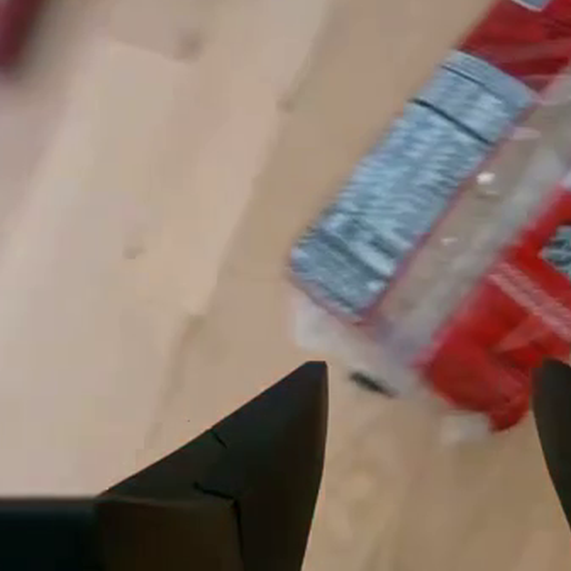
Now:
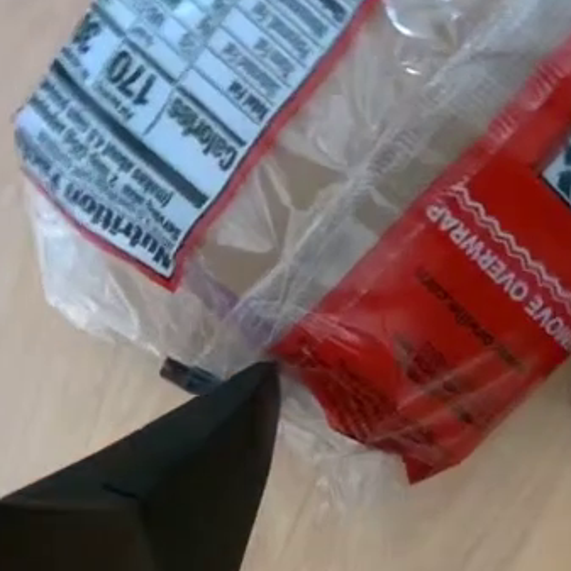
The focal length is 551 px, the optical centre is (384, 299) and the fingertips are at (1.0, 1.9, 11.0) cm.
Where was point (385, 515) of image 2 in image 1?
[479, 451]
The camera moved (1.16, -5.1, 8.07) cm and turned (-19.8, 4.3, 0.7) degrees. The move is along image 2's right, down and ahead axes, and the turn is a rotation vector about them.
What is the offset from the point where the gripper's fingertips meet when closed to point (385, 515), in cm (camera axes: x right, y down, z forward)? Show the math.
Match in image 1: (479, 451)
Lens distortion: small
With the camera's turn undone = (479, 451) rotated by (19.8, -4.3, -0.7) degrees = (435, 255)
Disparity in y = 255 − 515 = -260 px
Pixels from centre = 255 − 299 = -44 px
Depth = (focal length × move down − pixels from centre × move ahead) ÷ disparity = (551 × (-5.1) − (-44) × 8.07) ÷ (-260) = (-2810.1 − (-355.08)) ÷ (-260) = -2455.02 ÷ (-260) = 9.4 cm
Right of the camera = (x − centre x) × depth ÷ focal length = (385 − 384) × 9.4 ÷ 551 = 0.0 cm
Down from the camera = (y − centre y) × depth ÷ focal length = (515 − 299) × 9.4 ÷ 551 = 3.7 cm
From the fingertips = (right, down, depth) − fingertips = (0.0, 3.7, 9.4) − (1.0, 1.9, 11.0) = (-1.0, 1.8, -1.6) cm
Is that point where the fingertips would close? maybe
